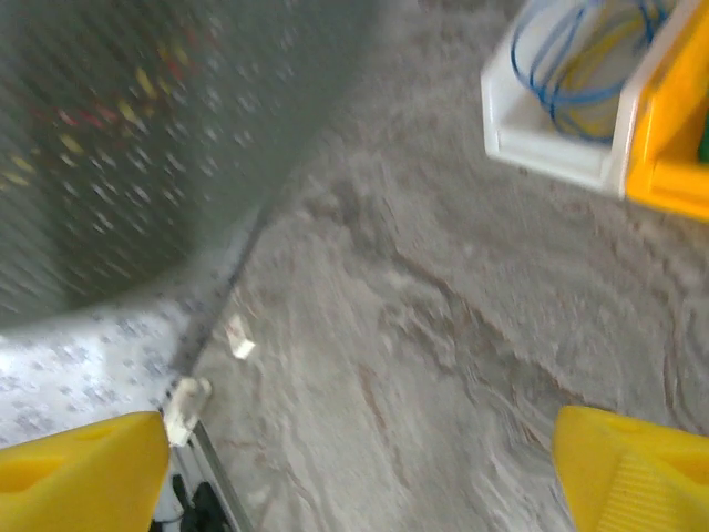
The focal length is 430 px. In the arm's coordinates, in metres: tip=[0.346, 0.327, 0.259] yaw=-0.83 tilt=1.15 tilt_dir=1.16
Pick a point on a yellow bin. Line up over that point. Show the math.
Yellow bin: at (676, 123)
Going straight down, the gripper lands at: (651, 483)
Gap right in the image ≈ 0.086 m
Gap up in the image ≈ 0.182 m
Image right, in the arm's axes = (cos(yaw), sin(yaw)) = (cos(-0.83), sin(-0.83)) = (0.675, -0.738)
Image up, in the arm's axes = (-sin(yaw), cos(yaw)) = (0.738, 0.675)
Move = gap right · image right + gap up · image up = 0.086 · (0.675, -0.738) + 0.182 · (0.738, 0.675) = (0.192, 0.059) m
New position = tip + move = (0.346, 0.327) + (0.192, 0.059) = (0.538, 0.386) m
Length of the move = √(0.192² + 0.059²) = 0.201 m
Lined up already (within 0.02 m)? 0.201 ≥ 0.02, so no
